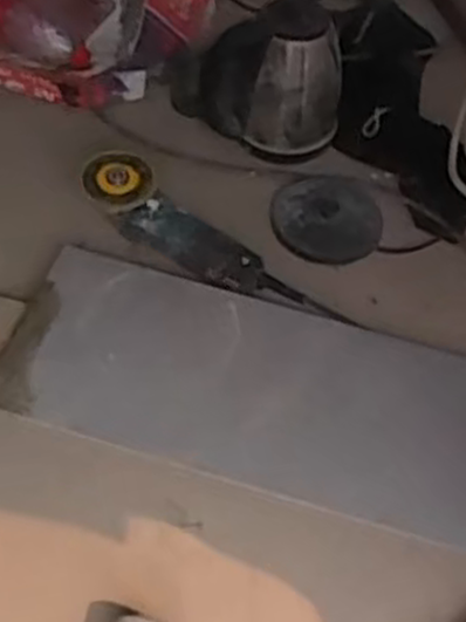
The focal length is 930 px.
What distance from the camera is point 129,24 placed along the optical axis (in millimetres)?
1575

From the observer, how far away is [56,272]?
1115mm

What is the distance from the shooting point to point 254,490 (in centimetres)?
97.6

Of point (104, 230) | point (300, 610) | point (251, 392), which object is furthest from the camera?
point (104, 230)

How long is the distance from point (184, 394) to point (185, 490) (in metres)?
0.107

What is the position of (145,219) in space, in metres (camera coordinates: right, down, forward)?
(-0.110, -0.116, 1.169)

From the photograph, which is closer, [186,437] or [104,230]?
[186,437]

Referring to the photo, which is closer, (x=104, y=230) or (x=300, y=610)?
(x=300, y=610)

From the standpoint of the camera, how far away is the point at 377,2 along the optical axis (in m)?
1.588

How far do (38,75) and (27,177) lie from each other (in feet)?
0.606

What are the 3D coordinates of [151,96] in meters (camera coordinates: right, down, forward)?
(-0.120, -0.318, 1.371)

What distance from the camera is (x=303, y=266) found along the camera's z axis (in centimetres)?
119.8

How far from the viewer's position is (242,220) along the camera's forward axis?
51.78 inches

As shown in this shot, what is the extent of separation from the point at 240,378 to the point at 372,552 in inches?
9.39

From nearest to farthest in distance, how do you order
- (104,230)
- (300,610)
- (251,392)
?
(300,610)
(251,392)
(104,230)

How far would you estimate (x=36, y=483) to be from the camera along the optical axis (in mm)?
967

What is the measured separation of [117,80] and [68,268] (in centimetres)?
37.2

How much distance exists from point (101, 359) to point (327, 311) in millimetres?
286

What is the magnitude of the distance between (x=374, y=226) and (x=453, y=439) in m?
0.338

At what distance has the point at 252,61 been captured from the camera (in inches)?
48.41

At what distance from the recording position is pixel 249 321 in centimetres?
110.1

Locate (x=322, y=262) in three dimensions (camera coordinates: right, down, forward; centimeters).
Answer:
(11.8, -6.3, 121.2)
